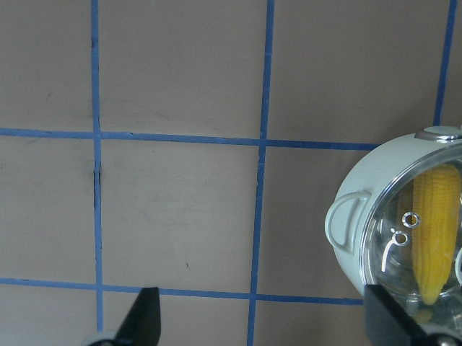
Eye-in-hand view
forward reach from the jaw tips to the corn located at column 437, row 187 (cm) = 22.6
L/R offset from the gripper to the corn located at column 437, row 187 (cm) = 22.3 to the right
